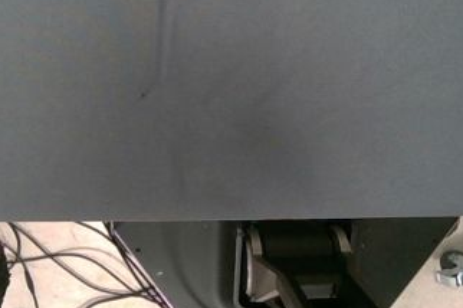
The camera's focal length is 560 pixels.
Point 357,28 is 0.000 m above the table.
